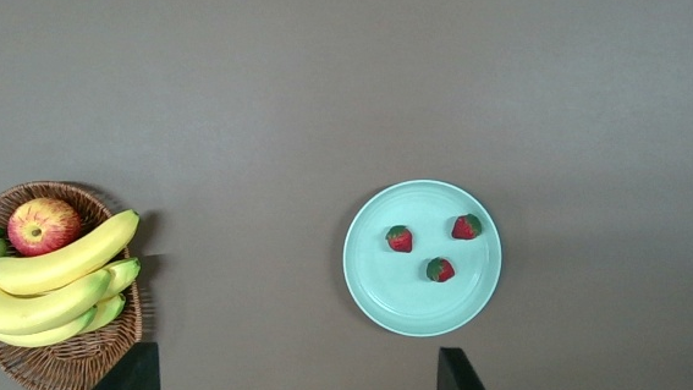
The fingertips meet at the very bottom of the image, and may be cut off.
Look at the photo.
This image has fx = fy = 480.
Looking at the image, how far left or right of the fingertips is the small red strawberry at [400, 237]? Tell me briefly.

0.097 metres right, approximately.

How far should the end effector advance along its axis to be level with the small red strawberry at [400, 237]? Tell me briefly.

0.420 metres.

